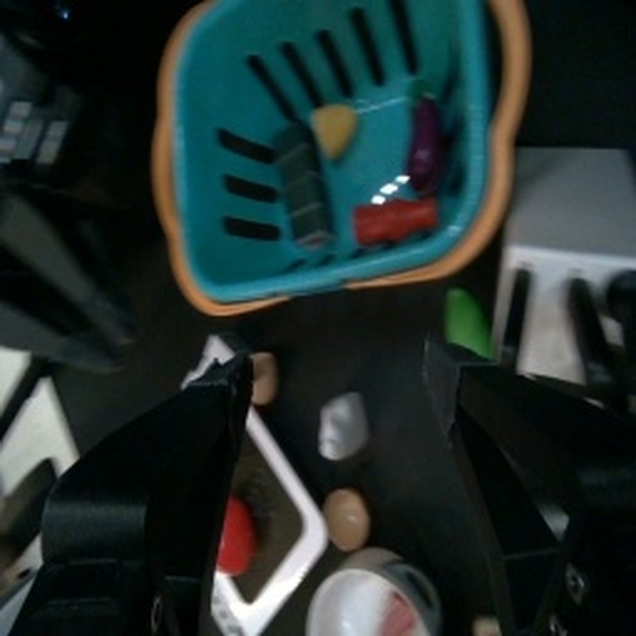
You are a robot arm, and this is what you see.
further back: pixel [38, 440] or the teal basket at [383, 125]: Pixel [38, 440].
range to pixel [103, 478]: 3 inches.
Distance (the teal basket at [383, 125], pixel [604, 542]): 14 inches.
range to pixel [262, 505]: 16 inches.
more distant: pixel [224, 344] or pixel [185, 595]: Pixel [224, 344].
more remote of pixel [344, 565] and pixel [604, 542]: Pixel [344, 565].
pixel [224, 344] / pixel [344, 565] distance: 8 inches.
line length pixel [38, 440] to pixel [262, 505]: 19 inches.
